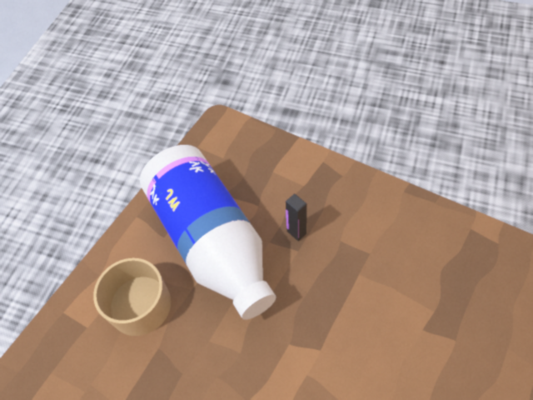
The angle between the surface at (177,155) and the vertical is 76 degrees.
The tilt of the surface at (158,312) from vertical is 1 degree.
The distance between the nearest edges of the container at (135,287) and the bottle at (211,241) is 2.1cm.
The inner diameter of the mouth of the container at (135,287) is 4.9cm.
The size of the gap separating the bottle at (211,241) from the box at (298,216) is 3.0cm.
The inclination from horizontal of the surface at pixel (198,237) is 27 degrees.
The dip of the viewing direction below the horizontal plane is 58 degrees.
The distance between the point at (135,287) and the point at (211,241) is 9.3cm.
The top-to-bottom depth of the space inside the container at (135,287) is 3.1cm.
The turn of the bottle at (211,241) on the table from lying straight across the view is 58 degrees.
